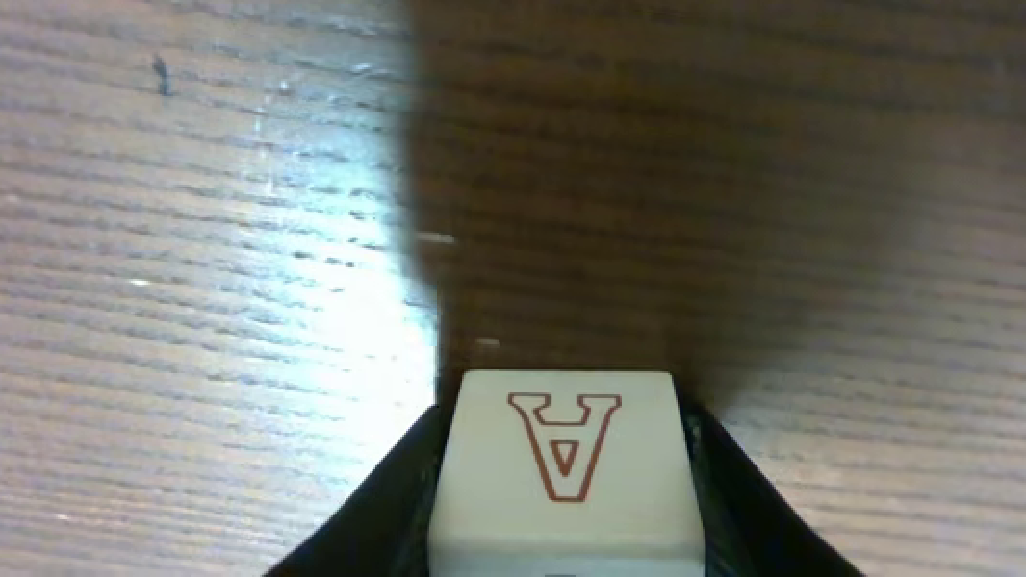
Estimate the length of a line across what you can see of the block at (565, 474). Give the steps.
True size ~ 3.0 cm
Opposite edges: (441, 474), (690, 474)
Size in pixels = 690 - 441 = 249 px
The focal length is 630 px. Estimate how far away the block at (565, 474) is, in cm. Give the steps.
Distance from the camera = focal length * true size / size in pixels = 630 * 3.0 / 249 = 7.6 cm
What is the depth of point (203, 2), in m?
0.072
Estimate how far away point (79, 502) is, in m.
0.110
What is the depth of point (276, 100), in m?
0.076
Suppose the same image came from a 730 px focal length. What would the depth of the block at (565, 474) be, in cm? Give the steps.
Distance from the camera = focal length * true size / size in pixels = 730 * 3.0 / 249 = 8.8 cm
